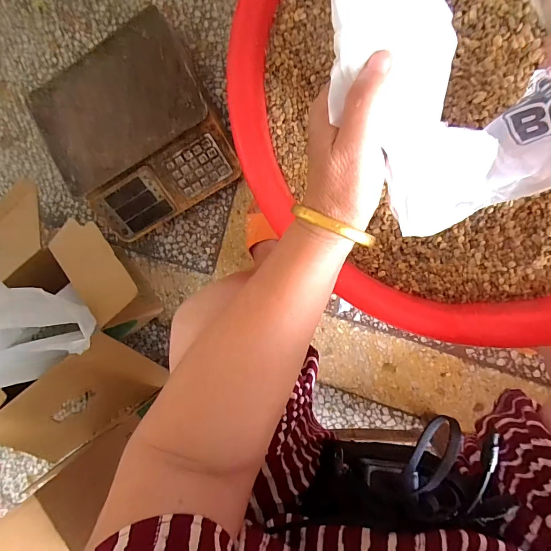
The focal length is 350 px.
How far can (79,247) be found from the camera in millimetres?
594

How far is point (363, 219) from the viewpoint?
8.89 inches

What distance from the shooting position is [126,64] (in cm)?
68.7

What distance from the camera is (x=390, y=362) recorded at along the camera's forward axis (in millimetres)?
757

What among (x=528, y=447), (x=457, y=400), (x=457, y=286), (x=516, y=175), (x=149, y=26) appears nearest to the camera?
(x=516, y=175)

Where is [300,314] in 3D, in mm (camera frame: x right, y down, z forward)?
(18, 27, 243)

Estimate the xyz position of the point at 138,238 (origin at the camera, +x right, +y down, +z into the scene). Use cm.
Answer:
(-32.1, -8.6, 82.1)

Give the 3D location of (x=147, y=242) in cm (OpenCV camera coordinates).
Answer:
(-30.2, -7.7, 83.0)

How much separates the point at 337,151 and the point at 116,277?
1.593 ft

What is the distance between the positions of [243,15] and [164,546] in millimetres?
470

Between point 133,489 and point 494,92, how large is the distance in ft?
1.456

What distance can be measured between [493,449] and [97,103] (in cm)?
83.7

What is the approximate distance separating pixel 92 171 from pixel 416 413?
2.802ft

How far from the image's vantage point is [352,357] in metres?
0.769

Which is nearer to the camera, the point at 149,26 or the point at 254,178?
the point at 254,178

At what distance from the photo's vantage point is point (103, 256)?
57.5cm

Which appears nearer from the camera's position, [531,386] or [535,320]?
[535,320]

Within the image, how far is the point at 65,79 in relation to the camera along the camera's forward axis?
0.709 m

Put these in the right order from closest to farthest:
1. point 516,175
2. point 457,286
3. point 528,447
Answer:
1. point 516,175
2. point 528,447
3. point 457,286

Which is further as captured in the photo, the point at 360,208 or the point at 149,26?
the point at 149,26

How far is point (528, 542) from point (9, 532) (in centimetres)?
82.2

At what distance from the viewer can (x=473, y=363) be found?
728 millimetres

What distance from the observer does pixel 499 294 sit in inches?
15.87
